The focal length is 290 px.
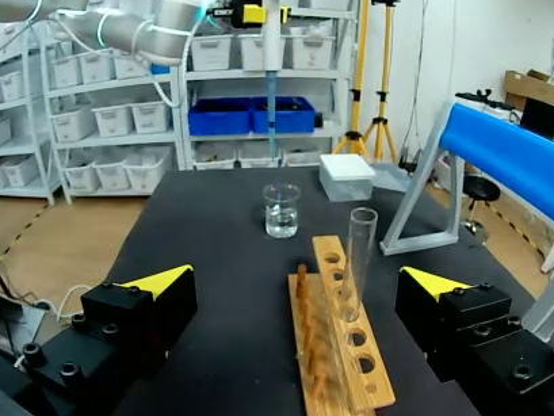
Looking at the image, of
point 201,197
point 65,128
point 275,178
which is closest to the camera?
point 201,197

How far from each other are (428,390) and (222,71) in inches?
73.53

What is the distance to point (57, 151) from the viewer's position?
1811mm

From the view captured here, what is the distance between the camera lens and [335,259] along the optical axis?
1.153ft

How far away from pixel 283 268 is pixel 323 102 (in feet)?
7.054

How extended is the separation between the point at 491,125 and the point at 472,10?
9.696 feet

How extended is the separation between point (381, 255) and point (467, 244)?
19.0 cm

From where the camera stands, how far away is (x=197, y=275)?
43.8 centimetres

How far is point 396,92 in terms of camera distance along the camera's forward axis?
90.36 inches

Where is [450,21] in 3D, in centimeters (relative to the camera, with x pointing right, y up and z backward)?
(165.7, 175.2, -193.1)

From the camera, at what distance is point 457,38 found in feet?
6.639

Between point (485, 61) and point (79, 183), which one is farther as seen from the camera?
point (485, 61)

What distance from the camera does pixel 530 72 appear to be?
6.883 ft

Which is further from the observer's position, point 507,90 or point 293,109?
point 507,90

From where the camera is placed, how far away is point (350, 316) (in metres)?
0.265

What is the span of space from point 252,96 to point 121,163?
1201mm

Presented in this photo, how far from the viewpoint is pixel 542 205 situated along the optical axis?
0.192m

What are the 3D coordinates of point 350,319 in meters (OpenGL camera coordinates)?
(0.070, -0.112, -0.264)

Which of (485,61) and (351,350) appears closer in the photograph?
(351,350)

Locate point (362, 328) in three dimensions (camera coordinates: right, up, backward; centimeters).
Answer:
(7.9, -11.9, -25.1)

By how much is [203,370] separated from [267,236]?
11.22 inches

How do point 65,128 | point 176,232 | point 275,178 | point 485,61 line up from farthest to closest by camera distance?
point 485,61, point 65,128, point 275,178, point 176,232

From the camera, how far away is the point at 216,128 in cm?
181.0
